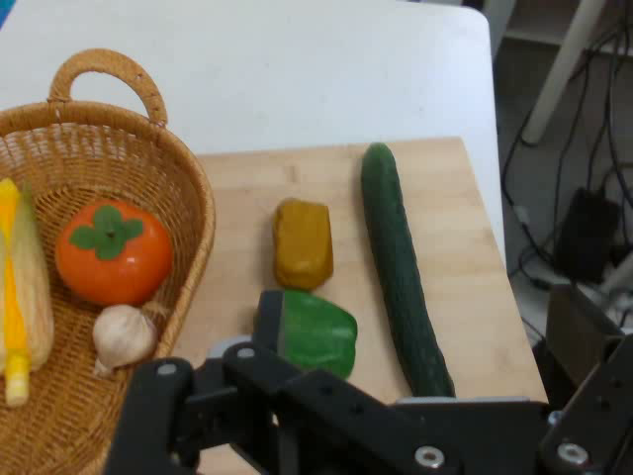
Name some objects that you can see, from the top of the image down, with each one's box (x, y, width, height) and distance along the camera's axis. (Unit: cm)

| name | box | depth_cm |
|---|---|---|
| wicker basket | [0, 49, 215, 426] | 57.8 |
| wooden cutting board | [174, 139, 372, 336] | 54.2 |
| green cucumber | [361, 143, 94, 254] | 48.7 |
| yellow vegetable | [0, 179, 53, 228] | 46.2 |
| black power adapter | [554, 189, 66, 94] | 125.0 |
| yellow vegetable | [274, 199, 59, 91] | 51.8 |
| orange persimmon | [55, 200, 117, 106] | 46.8 |
| white garlic bulb | [93, 305, 63, 72] | 45.6 |

